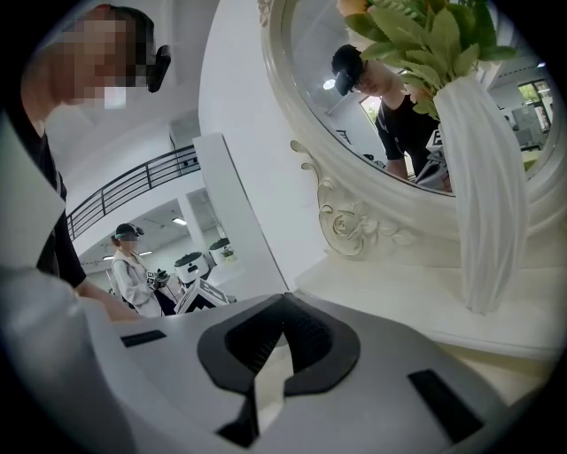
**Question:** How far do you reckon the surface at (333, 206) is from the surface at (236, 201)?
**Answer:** 84.1 centimeters

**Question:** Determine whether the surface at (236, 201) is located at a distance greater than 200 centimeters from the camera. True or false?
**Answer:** false

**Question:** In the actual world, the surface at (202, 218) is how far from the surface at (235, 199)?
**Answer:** 314.4 centimeters

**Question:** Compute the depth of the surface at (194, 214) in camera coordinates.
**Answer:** 259.2 centimeters

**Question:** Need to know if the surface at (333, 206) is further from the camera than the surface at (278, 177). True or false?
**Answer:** false

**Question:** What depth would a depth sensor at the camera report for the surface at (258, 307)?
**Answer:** 8.3 centimeters

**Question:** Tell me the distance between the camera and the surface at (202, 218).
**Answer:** 343.7 centimeters

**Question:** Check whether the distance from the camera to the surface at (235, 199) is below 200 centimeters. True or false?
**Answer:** true

